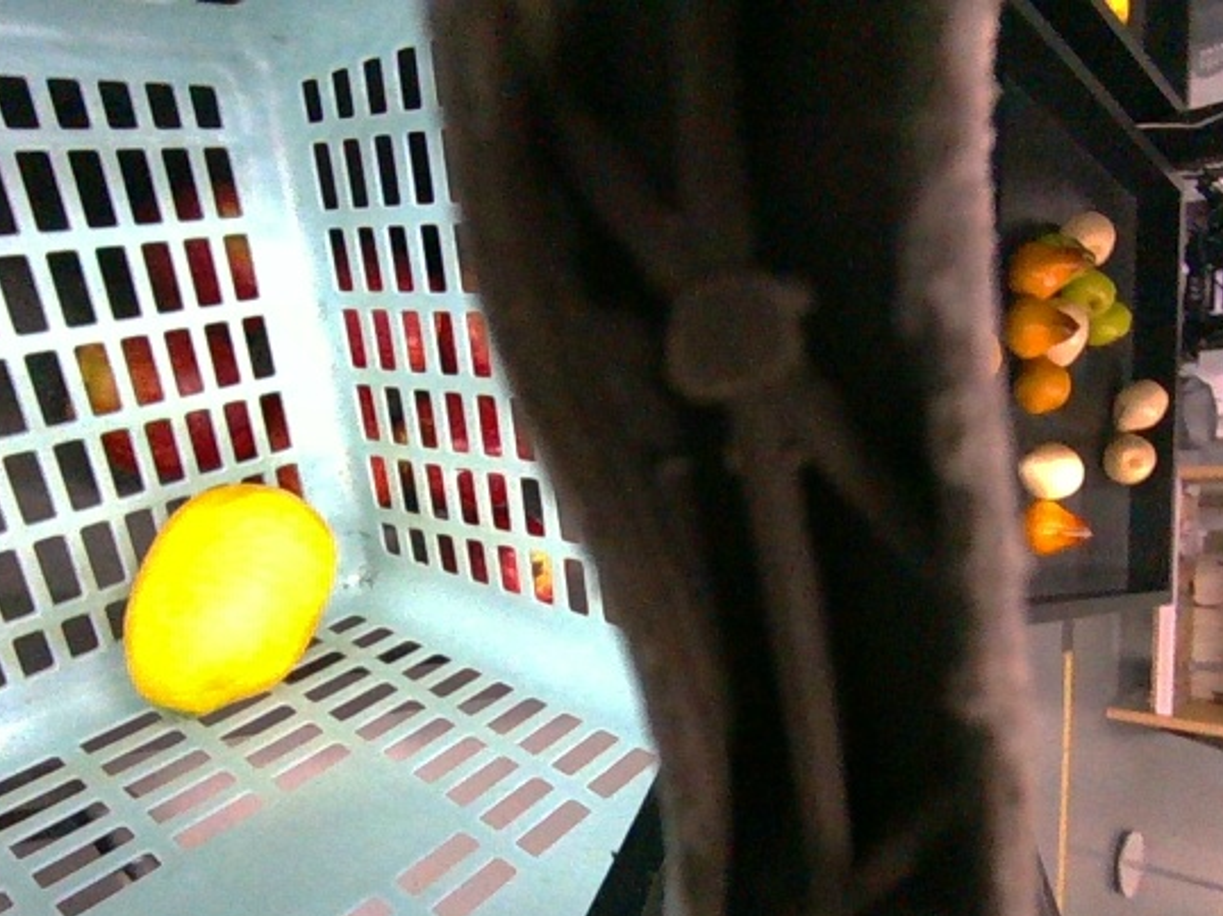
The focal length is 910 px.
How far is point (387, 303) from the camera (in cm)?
30.9
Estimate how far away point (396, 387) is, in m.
0.322
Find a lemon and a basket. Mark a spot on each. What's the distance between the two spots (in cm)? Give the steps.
Lemon: at (233, 596), depth ~ 28.7 cm
Basket: at (392, 912), depth ~ 22.8 cm
Offset in the image plane ~ 10.3 cm
Depth offset = 28.7 - 22.8 = 5.9 cm
Distance = sqrt(offset in the image plane**2 + depth offset**2) = sqrt(10.3**2 + 5.9**2) = 11.9 cm
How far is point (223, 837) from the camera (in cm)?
25.1
